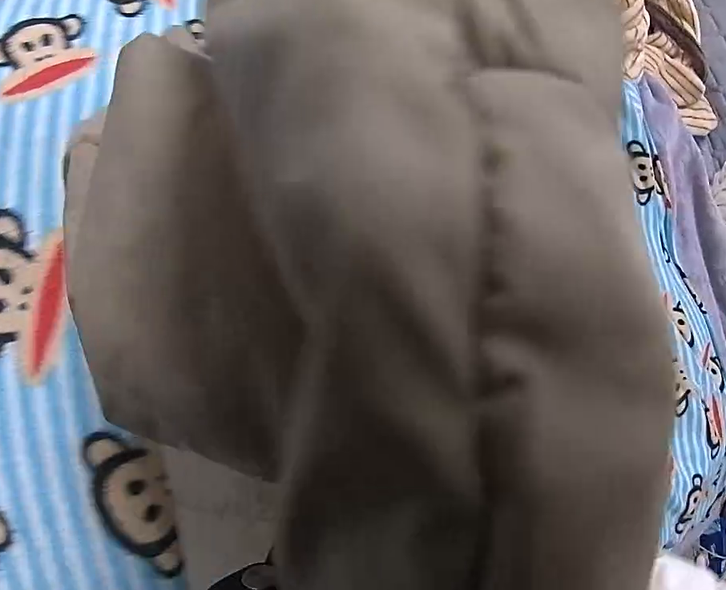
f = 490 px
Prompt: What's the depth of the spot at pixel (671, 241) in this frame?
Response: Approx. 58.7 cm

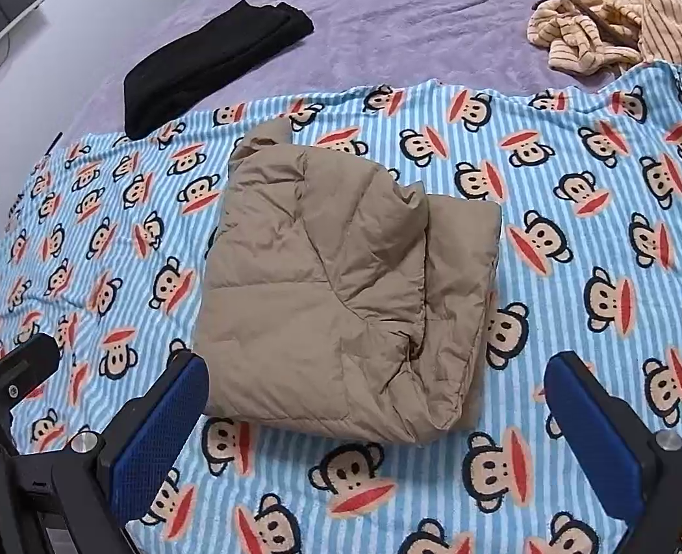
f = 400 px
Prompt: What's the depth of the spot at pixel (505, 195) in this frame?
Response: Approx. 47.8 cm

